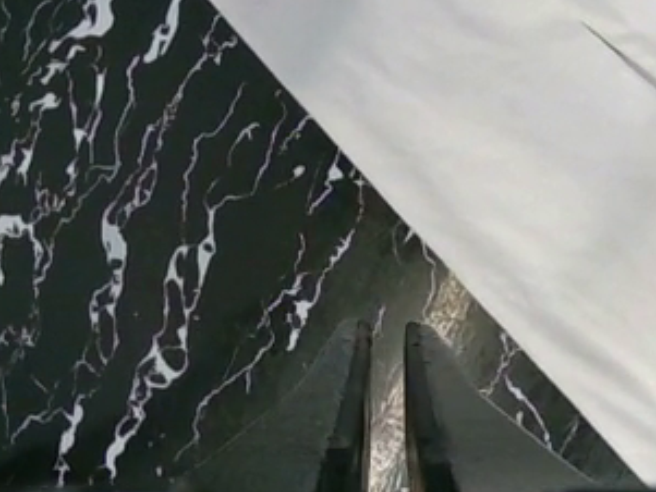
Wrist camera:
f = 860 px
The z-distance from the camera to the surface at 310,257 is 0.433 meters.
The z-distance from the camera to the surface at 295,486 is 0.080 meters.
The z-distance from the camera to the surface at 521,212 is 0.382 meters.
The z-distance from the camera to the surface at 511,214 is 0.384 meters.
